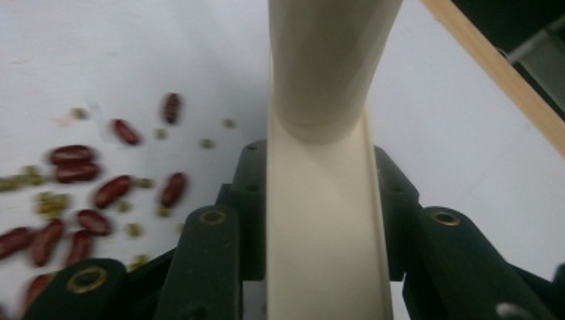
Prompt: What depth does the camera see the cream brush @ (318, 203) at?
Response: 80 mm

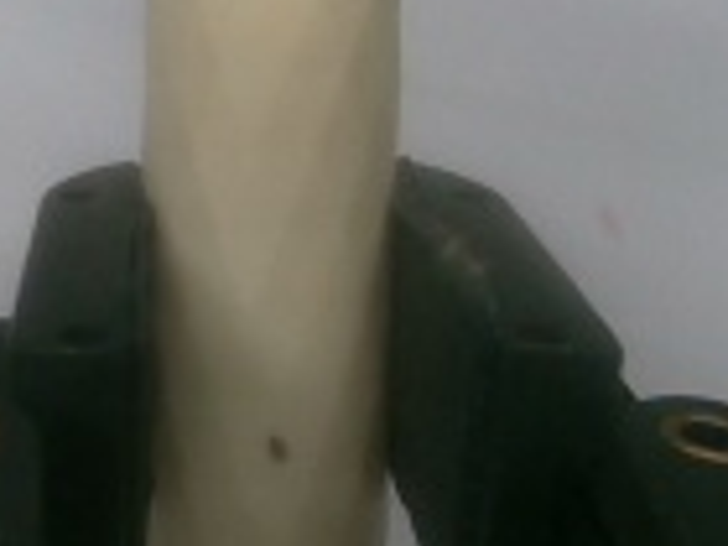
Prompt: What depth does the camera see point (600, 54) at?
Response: 205 mm

